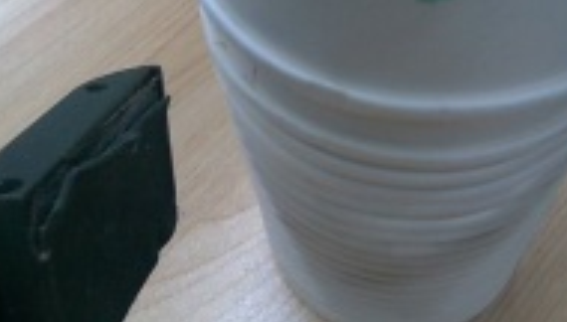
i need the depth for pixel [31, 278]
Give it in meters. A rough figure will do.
0.08 m

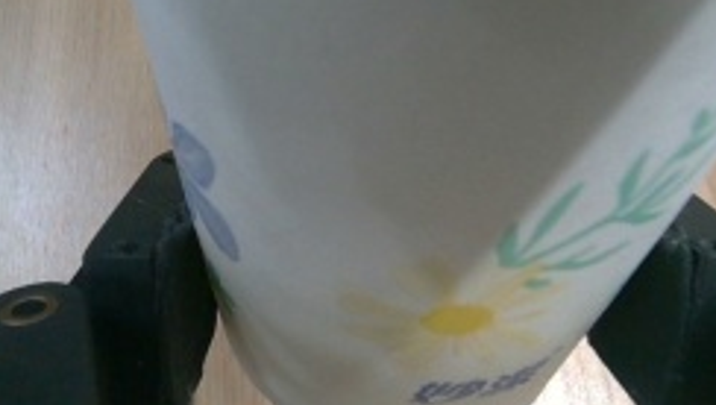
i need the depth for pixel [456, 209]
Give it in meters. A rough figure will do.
0.05 m

